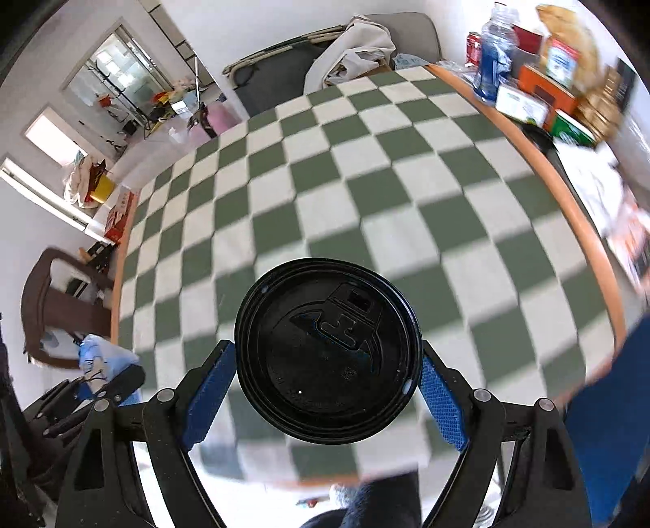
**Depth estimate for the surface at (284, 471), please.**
21.5 cm.

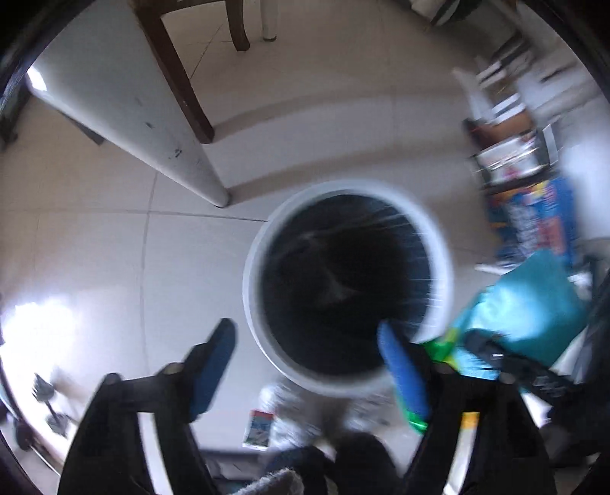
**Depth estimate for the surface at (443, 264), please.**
24.4 cm.

